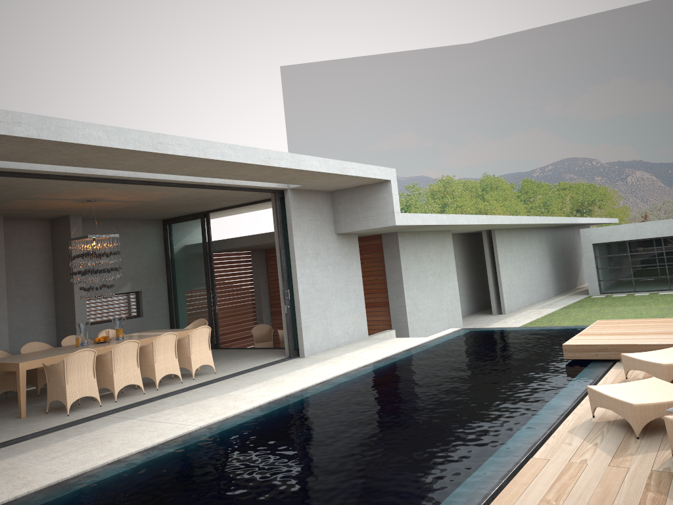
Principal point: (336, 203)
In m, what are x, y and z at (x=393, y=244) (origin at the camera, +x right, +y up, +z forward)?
(1.45, -1.05, 14.78)

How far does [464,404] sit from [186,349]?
5.22 m

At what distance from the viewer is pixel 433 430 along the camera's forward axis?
5.71 m

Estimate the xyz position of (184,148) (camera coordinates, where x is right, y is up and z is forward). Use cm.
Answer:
(-194, 70, 741)

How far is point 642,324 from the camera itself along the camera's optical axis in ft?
30.6

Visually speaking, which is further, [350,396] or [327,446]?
[350,396]

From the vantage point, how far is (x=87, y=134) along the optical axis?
248 inches

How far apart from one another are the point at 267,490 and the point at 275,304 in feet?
42.4

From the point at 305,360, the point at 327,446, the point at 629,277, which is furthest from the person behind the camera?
the point at 629,277

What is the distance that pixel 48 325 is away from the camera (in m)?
12.0

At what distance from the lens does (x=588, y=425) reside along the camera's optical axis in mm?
5359

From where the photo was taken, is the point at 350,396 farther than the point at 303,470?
Yes

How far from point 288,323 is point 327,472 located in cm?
633

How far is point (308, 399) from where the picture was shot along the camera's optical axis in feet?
24.9

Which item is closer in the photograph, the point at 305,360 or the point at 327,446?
the point at 327,446

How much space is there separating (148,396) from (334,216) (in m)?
5.38

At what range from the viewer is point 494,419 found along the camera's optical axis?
5.85 meters

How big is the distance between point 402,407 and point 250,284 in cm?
1139

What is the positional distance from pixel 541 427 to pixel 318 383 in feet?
12.6

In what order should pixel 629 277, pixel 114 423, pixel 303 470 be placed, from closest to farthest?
pixel 303 470 < pixel 114 423 < pixel 629 277

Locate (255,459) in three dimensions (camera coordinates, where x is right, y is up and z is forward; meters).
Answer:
(-0.75, -2.38, 5.40)

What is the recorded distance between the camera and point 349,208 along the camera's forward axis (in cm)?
1228

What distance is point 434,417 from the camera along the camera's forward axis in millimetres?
6175
